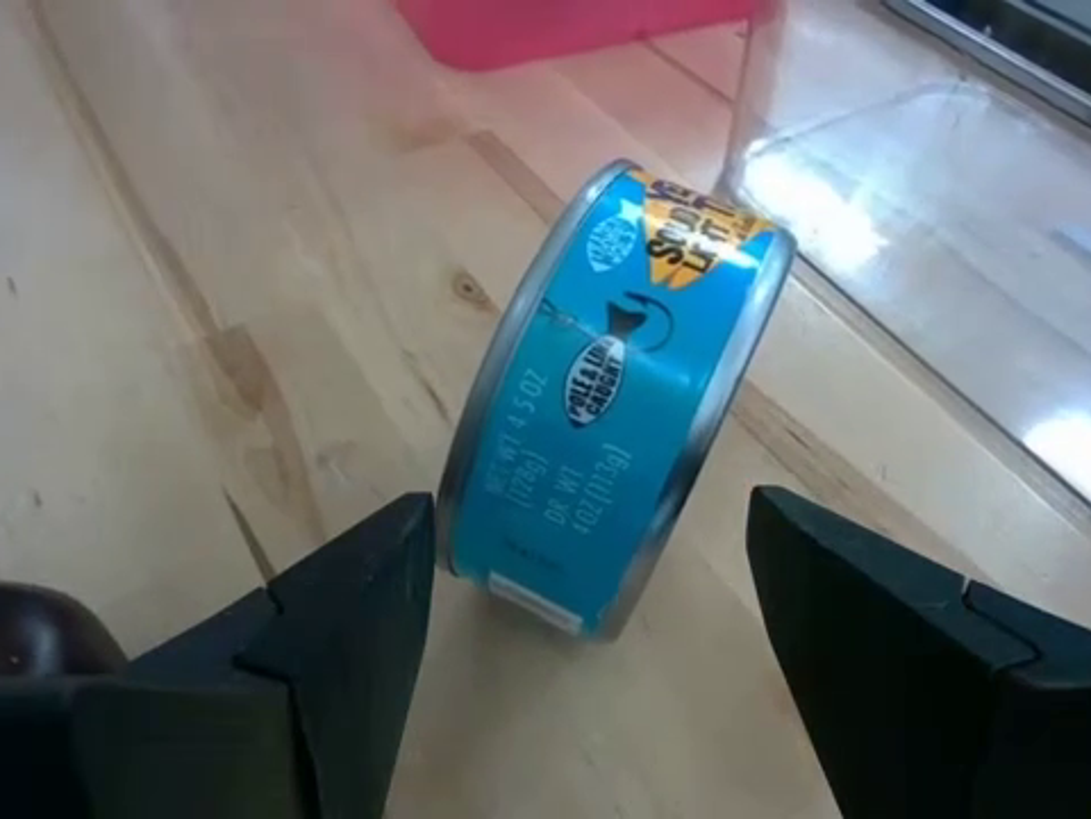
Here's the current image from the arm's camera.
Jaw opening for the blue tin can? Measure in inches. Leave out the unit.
1.3
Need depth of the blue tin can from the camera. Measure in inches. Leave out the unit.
4.1
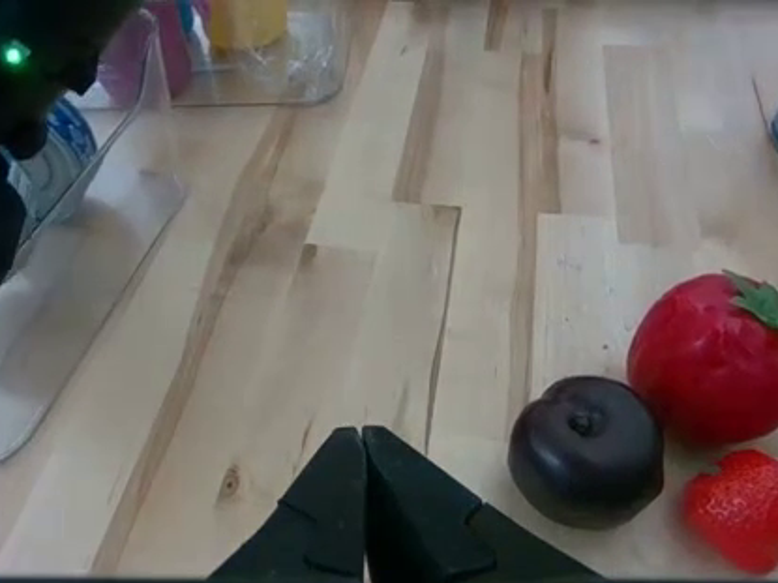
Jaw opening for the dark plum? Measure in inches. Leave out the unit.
2.2
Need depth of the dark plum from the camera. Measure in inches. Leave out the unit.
8.7
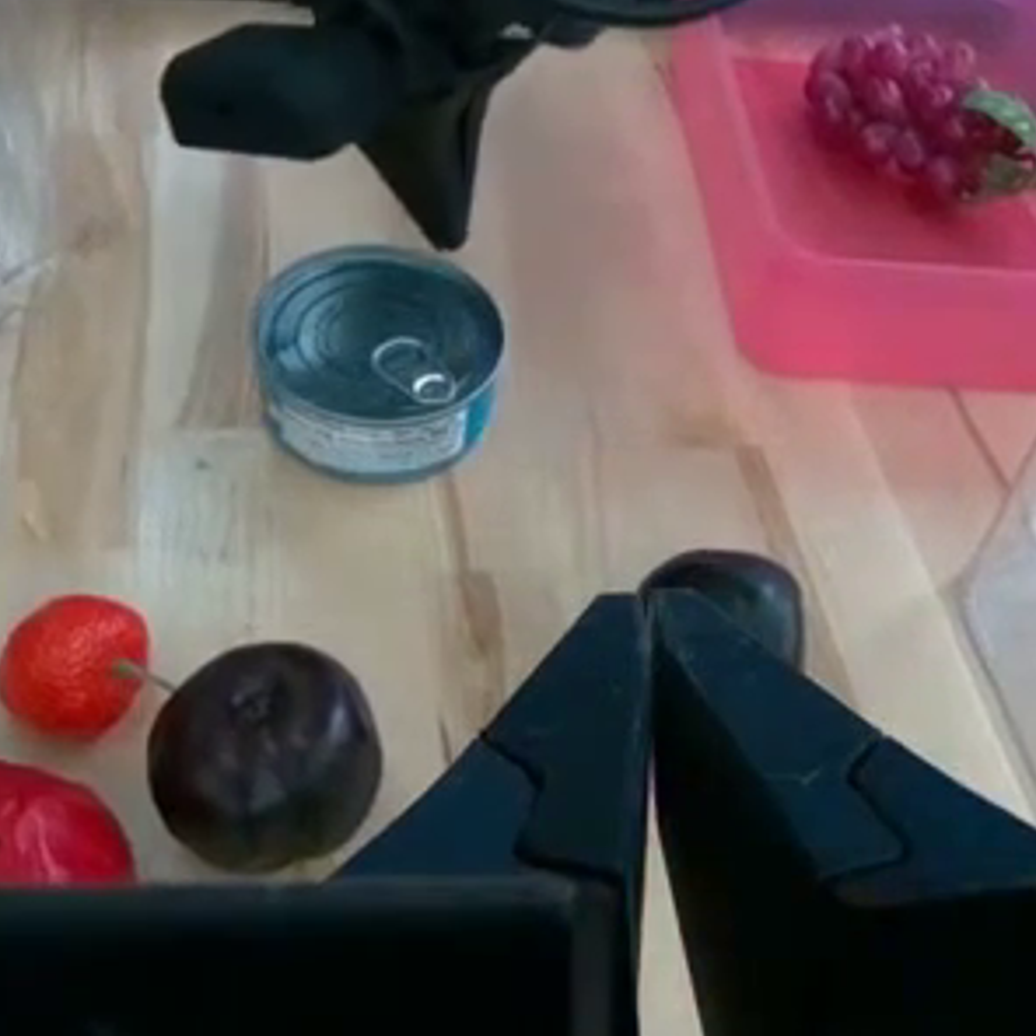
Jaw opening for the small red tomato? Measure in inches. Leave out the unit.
1.4
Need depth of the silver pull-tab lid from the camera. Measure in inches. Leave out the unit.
14.9
